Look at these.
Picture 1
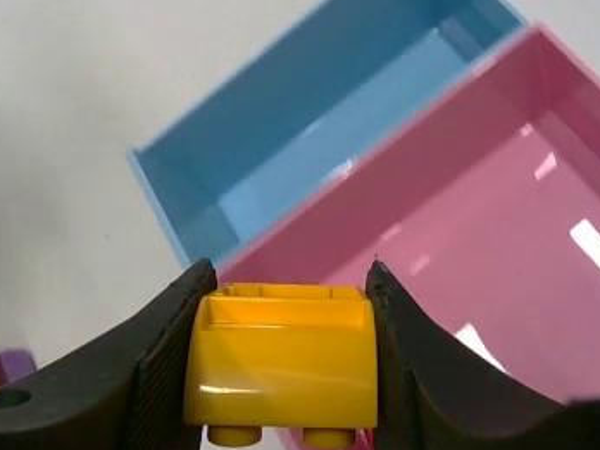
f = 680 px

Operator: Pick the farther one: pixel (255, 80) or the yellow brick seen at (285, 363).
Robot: pixel (255, 80)
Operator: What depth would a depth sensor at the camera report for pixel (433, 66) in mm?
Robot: 340
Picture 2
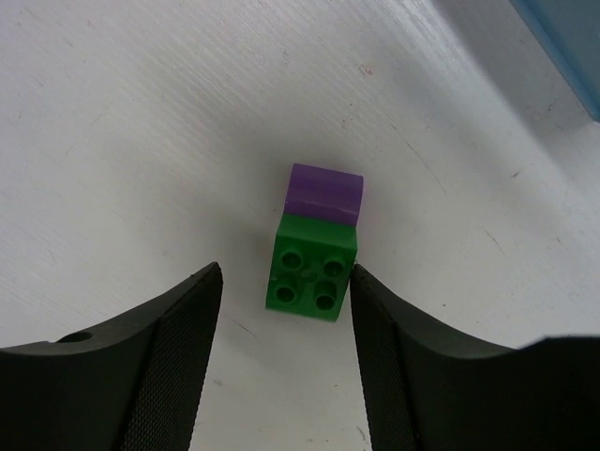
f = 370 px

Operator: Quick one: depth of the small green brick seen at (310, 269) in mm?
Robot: 142
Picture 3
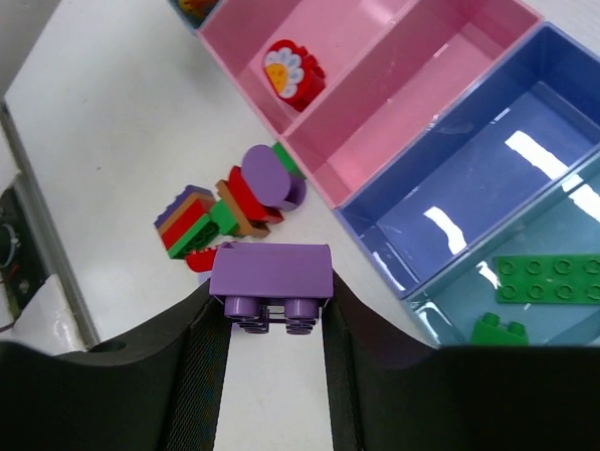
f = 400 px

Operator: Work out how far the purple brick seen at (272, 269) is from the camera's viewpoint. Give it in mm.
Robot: 104
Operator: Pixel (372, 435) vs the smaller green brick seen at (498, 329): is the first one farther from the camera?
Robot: no
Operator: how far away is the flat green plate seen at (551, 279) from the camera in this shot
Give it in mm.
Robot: 258
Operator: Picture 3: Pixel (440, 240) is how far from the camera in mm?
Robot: 305
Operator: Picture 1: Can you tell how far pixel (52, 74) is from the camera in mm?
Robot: 456
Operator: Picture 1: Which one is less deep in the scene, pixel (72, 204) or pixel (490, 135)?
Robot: pixel (490, 135)
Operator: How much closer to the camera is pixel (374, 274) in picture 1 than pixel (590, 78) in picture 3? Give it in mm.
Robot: 88
